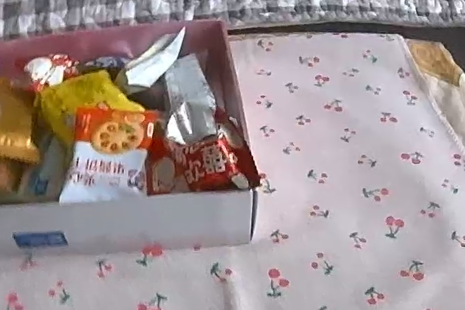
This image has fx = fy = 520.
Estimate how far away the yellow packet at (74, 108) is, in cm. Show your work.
Real span: about 5.4 cm
Opposite edges: (46, 121), (119, 88)
Apparent span = sqrt((119 - 46)^2 + (121 - 88)^2) = 80 px
Depth = focal length * real span / apparent span = 520 * 5.4 / 80 = 35.1 cm
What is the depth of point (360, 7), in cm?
43.2
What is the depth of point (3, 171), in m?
0.322
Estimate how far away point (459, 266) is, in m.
0.277
